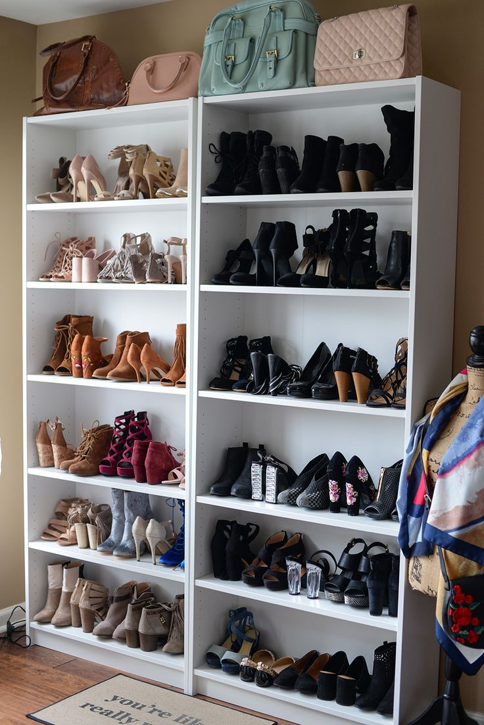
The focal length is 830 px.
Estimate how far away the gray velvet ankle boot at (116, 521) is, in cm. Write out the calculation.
Opposite edges: (122, 490), (107, 554)
Actual size ≈ 28.9 cm
Apparent size = √((122 − 107)² + (554 − 490)²) = 66 px
Distance from the camera = focal length × actual size ÷ apparent size = 830 × 28.9 ÷ 66 = 363.4 cm
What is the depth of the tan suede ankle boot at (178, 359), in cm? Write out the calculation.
Opposite edges: (185, 324), (167, 386)
Actual size ≈ 26.8 cm
Apparent size = √((185 − 167)² + (386 − 324)²) = 65 px
Distance from the camera = focal length × actual size ÷ apparent size = 830 × 26.8 ÷ 65 = 342.2 cm
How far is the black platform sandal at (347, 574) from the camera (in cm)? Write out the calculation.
Opposite edges: (358, 538), (331, 602)
Actual size ≈ 25.5 cm
Apparent size = √((358 − 331)² + (602 − 538)²) = 69 px
Distance from the camera = focal length × actual size ÷ apparent size = 830 × 25.5 ÷ 69 = 306.7 cm
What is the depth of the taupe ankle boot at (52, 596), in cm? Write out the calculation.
Opposite edges: (60, 561), (43, 624)
Actual size ≈ 29.5 cm
Apparent size = √((60 − 43)² + (624 − 561)²) = 65 px
Distance from the camera = focal length × actual size ÷ apparent size = 830 × 29.5 ÷ 65 = 376.7 cm
